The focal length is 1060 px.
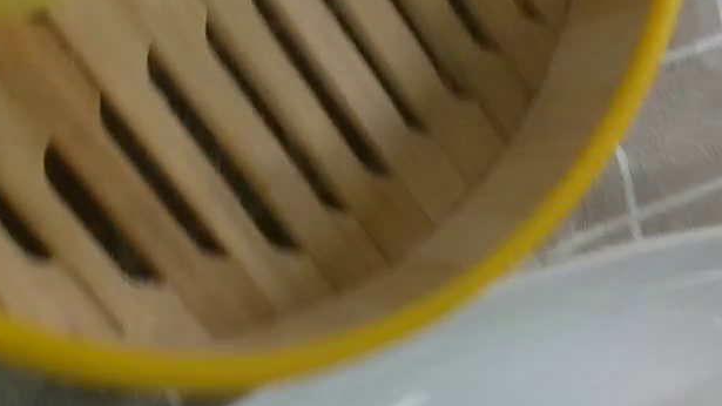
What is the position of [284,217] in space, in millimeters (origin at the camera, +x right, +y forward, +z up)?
(-18, 246, -3)

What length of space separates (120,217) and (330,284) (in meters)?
0.052

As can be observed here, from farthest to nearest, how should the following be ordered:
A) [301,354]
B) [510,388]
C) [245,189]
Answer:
[510,388] → [245,189] → [301,354]

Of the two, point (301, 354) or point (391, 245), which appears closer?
point (301, 354)

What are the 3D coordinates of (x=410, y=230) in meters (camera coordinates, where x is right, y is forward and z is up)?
(0.012, 0.258, -0.007)

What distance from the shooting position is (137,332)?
8.97 inches

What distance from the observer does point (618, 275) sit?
0.319m

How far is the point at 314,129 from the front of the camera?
0.819 ft

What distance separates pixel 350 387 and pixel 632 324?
9.6cm

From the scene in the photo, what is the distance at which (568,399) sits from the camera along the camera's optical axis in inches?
12.17

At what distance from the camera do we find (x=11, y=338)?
0.182 metres

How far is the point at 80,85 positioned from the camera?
0.738ft

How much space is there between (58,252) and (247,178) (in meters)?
0.047

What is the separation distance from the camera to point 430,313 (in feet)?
0.715

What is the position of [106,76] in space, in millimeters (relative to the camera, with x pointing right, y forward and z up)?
(-55, 227, 27)

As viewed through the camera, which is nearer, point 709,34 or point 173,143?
point 173,143

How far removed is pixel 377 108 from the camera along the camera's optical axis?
0.256 meters

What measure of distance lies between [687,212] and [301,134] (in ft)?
0.497

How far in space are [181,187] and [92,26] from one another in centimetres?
4.0

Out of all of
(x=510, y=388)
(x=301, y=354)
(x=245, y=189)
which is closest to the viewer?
(x=301, y=354)

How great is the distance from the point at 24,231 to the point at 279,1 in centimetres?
7.9

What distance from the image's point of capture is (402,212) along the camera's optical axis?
25.8cm

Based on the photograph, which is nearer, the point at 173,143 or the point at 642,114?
the point at 173,143
